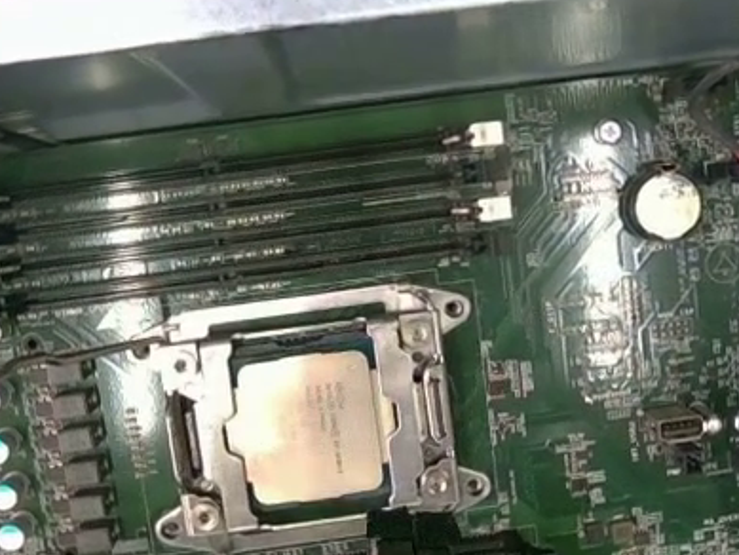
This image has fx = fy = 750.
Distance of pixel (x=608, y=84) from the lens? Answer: Roughly 22.6 centimetres.
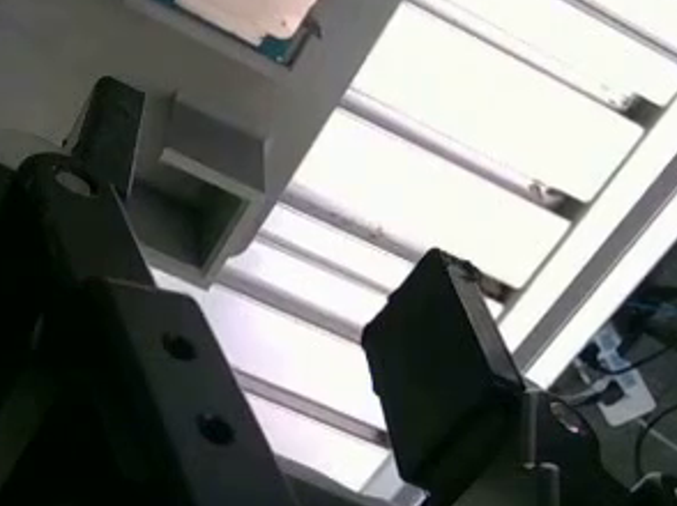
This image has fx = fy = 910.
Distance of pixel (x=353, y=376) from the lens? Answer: Roughly 35.9 centimetres.
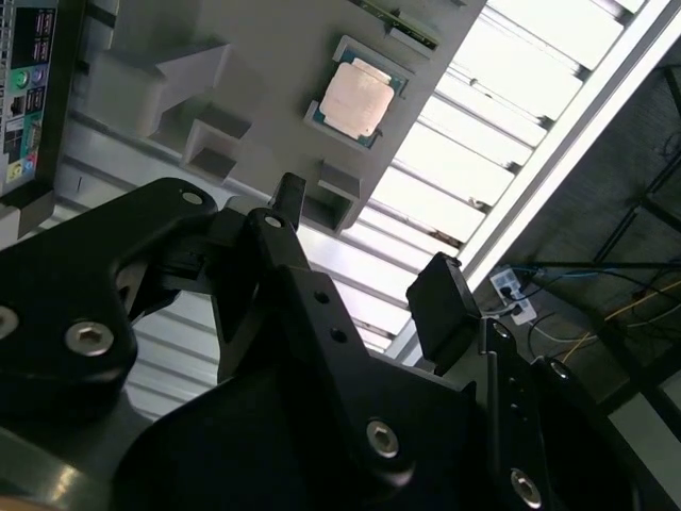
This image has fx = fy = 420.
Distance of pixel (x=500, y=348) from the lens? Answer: Roughly 10.7 centimetres.
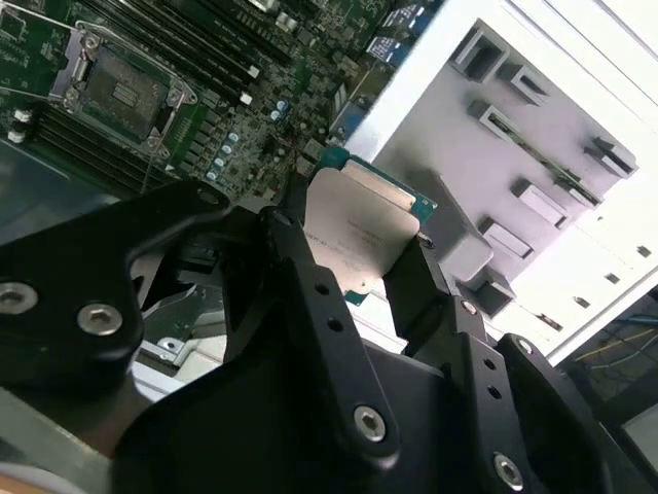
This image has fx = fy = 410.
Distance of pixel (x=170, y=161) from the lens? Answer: Roughly 36.6 centimetres.
